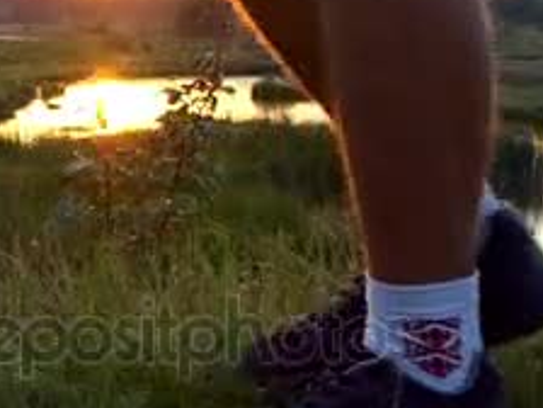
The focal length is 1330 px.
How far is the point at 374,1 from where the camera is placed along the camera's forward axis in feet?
5.16

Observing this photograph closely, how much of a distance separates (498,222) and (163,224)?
2503 millimetres

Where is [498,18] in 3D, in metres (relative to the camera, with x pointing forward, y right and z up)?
(2.30, 0.39, 0.32)

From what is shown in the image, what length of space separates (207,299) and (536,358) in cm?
63

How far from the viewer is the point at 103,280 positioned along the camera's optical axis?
2525mm

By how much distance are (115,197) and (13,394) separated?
2815 mm

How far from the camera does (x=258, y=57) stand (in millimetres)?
4592

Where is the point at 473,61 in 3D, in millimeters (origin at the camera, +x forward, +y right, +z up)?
(1627, 244, 172)

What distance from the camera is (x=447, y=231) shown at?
1.64m

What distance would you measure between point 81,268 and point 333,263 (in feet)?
1.92

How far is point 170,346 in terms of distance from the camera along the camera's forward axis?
2163 mm

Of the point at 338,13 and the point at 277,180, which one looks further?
the point at 277,180

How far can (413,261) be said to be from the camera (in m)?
1.65

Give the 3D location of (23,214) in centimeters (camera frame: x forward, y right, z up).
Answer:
(821, -155, -7)

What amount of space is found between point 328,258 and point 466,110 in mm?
1542

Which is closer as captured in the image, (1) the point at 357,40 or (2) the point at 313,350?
(1) the point at 357,40

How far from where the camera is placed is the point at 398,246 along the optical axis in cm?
164

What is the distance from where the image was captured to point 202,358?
6.96ft

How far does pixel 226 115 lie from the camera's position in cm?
652

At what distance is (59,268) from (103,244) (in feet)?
1.86

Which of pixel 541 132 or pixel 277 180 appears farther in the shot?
pixel 541 132

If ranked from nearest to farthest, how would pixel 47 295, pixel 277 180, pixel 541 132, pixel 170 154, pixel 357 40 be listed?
pixel 357 40 < pixel 47 295 < pixel 170 154 < pixel 277 180 < pixel 541 132

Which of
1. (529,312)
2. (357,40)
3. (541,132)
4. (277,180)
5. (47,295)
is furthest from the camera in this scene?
(541,132)
